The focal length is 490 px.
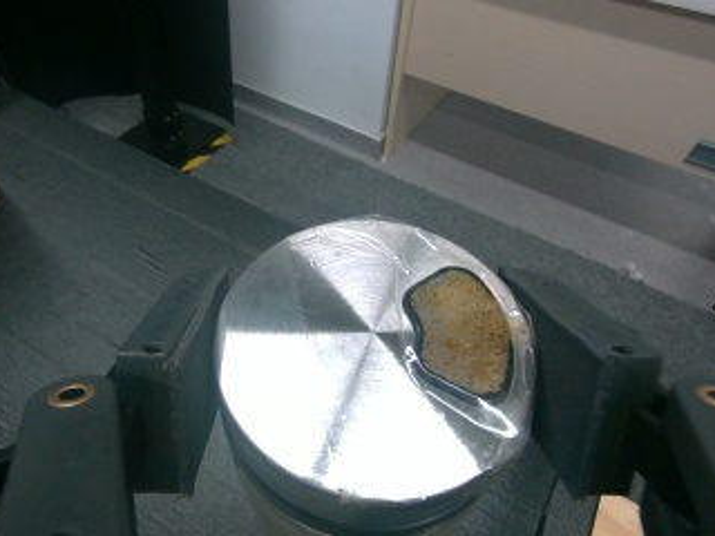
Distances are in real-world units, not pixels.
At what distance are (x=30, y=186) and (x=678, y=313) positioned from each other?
1763 mm

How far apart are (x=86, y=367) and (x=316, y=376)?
235 millimetres

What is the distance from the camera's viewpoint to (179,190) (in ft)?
1.160

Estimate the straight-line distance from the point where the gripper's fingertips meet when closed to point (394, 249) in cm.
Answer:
1.8

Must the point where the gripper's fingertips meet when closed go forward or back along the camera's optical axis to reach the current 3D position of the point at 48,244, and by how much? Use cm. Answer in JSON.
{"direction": "forward", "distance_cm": 19.6}

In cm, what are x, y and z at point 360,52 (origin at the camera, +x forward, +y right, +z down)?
(167.0, 0.8, -74.1)

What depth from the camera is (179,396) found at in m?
0.072

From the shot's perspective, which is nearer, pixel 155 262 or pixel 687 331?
pixel 155 262

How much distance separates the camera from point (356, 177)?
1.860 metres

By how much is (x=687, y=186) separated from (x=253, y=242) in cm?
206.2

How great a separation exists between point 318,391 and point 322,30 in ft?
5.946

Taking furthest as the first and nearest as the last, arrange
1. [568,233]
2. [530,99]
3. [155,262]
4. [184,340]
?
[568,233]
[530,99]
[155,262]
[184,340]

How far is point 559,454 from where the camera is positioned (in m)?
0.086

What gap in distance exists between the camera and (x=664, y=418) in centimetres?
7.1

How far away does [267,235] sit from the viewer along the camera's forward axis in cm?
33.2

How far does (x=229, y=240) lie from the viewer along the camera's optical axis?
0.327 meters

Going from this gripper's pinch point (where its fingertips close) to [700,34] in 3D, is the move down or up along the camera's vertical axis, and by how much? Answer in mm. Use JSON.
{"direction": "up", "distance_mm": 536}

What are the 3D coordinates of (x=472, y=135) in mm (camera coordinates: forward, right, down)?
(2073, 475, -556)

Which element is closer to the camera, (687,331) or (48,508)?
(48,508)

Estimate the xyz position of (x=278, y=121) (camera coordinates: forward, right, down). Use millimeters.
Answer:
(2069, -344, -630)

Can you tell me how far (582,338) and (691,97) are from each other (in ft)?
4.824

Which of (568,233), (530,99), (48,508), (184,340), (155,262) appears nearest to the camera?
(48,508)

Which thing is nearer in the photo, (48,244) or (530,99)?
(48,244)

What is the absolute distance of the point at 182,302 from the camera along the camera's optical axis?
3.42 inches

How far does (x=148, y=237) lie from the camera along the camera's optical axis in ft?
1.050

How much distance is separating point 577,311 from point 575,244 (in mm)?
1806

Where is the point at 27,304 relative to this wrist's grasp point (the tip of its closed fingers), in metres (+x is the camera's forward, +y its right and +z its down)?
(0.168, -0.201, 0.016)
